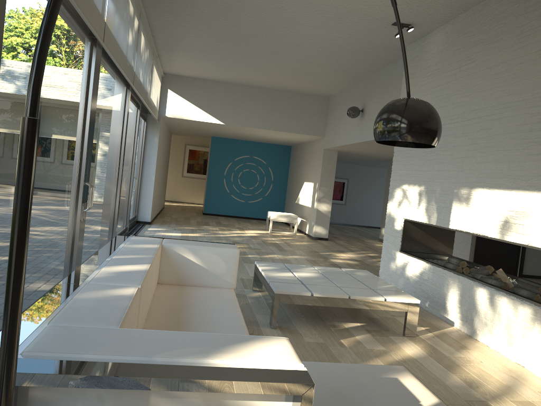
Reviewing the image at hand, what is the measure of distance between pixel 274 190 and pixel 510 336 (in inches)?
394

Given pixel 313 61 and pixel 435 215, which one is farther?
pixel 313 61

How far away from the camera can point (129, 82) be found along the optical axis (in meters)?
5.27

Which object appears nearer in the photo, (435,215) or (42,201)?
(42,201)

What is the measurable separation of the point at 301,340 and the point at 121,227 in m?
4.33

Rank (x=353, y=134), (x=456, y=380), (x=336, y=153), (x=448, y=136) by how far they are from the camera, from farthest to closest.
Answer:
(x=336, y=153) > (x=353, y=134) > (x=448, y=136) > (x=456, y=380)

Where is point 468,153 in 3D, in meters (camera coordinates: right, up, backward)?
(1.86, 0.41, -4.40)

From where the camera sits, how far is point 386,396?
1.82 metres

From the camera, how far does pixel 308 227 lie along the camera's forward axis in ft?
34.6

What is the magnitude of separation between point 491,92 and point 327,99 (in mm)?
5961

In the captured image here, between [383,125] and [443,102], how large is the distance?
3.38m

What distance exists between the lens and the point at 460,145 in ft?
14.9

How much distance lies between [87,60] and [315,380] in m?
2.93

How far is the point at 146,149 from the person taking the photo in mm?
9404

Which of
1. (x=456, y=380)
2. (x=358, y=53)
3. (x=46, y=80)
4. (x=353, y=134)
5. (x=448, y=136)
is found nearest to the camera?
(x=46, y=80)

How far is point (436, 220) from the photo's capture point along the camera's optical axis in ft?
15.9

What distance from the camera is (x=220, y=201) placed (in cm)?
1313

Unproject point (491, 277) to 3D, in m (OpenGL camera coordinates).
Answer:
(2.02, -0.74, -4.28)

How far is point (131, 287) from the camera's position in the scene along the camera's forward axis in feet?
6.30

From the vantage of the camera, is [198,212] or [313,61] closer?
[313,61]

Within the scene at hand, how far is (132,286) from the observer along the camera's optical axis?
1.97 metres

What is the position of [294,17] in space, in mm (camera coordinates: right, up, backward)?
(278, 2068, -5408)

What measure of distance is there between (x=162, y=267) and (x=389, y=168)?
8.88 meters
